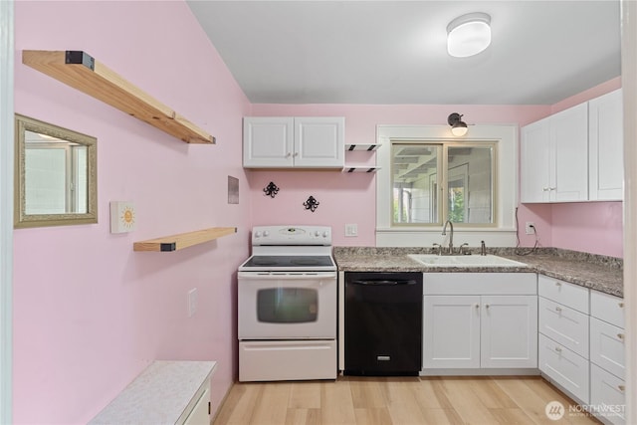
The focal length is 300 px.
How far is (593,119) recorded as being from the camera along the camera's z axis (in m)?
2.11

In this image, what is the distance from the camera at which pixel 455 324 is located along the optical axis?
233 cm

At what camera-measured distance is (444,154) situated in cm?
302

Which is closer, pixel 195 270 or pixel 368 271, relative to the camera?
pixel 195 270

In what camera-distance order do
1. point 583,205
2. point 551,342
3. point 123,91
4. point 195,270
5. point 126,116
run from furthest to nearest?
point 583,205, point 551,342, point 195,270, point 126,116, point 123,91

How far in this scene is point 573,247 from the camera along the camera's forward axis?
2.70 metres

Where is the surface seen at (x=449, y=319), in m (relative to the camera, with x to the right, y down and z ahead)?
(1.01, 0.83, 2.33)

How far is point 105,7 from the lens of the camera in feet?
3.07

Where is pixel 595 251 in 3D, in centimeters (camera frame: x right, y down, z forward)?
(227, 32, 248)

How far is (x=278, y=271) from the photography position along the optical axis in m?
2.27

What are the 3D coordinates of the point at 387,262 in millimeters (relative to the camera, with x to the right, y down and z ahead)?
(576, 415, 2521)

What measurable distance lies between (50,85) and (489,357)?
9.52 feet

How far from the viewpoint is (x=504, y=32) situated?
1.73 m

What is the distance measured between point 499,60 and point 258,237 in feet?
7.61

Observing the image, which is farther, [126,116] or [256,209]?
[256,209]

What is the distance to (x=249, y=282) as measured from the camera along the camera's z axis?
226cm

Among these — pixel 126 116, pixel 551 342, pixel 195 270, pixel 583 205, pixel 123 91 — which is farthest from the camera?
pixel 583 205

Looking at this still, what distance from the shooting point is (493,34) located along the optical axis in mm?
1767

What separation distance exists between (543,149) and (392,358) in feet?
7.10

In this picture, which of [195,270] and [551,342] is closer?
[195,270]

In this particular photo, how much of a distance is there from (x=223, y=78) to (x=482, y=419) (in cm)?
281

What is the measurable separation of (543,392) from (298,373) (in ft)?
5.85

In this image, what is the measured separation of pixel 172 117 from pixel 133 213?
1.22 ft
